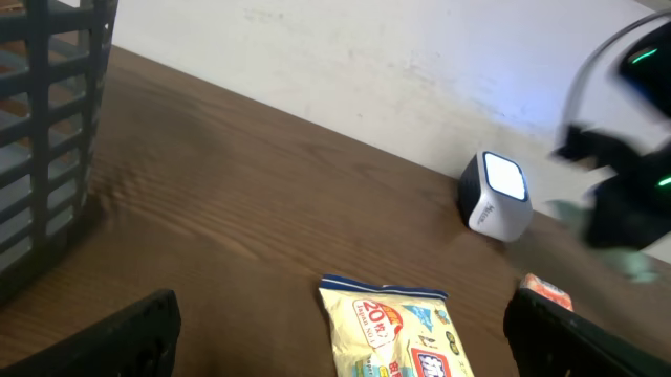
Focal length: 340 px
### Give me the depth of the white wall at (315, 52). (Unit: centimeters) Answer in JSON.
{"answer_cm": 54.9}

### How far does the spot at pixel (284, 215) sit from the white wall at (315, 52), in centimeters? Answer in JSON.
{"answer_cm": 30.3}

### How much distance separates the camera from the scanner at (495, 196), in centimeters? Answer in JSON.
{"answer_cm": 48.1}

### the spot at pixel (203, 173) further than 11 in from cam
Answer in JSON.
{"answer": true}

